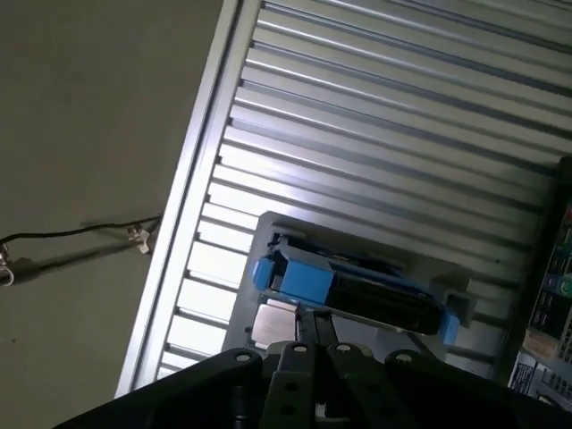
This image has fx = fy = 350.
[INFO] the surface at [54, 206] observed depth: 116.7 centimeters.
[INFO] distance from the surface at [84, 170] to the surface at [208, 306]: 103.6 centimeters.
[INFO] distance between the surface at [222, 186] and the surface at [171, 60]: 98.9 centimeters.
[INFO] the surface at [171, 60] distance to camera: 115.1 centimeters.
